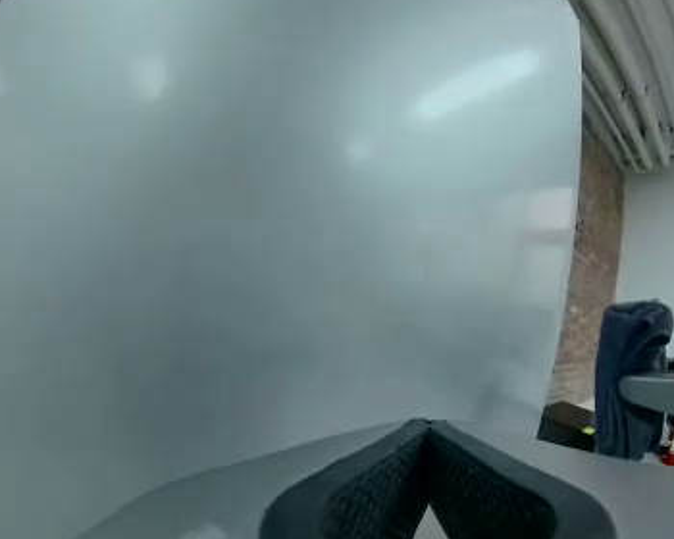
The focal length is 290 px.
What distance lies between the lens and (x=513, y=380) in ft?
0.780

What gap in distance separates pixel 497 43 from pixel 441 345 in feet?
0.877

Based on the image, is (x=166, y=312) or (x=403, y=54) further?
(x=403, y=54)

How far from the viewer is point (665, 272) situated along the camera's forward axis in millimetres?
1456

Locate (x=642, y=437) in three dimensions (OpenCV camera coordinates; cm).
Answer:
(22.9, 13.7, 12.6)

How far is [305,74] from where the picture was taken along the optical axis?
138 mm

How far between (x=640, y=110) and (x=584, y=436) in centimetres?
216.7

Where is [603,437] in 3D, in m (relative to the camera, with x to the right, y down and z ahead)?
(0.217, 0.148, 0.157)

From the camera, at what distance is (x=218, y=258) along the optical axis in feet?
0.429

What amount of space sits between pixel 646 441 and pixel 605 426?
0.038 m

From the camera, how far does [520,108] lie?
0.215m

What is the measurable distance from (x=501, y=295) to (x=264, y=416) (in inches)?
7.81

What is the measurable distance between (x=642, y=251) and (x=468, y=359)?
9.655 feet

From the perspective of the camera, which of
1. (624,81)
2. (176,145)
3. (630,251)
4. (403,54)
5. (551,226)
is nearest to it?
(176,145)

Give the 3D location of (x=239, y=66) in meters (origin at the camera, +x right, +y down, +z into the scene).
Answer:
(-0.050, -0.094, 0.126)

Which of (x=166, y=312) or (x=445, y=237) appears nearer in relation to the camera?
(x=166, y=312)

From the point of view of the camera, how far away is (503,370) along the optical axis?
0.228m

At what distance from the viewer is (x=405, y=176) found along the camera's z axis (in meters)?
0.167

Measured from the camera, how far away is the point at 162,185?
0.119m

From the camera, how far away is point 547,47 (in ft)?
0.782

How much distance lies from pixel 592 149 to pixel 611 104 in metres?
0.357

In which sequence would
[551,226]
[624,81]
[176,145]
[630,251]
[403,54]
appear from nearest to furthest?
1. [176,145]
2. [403,54]
3. [551,226]
4. [624,81]
5. [630,251]
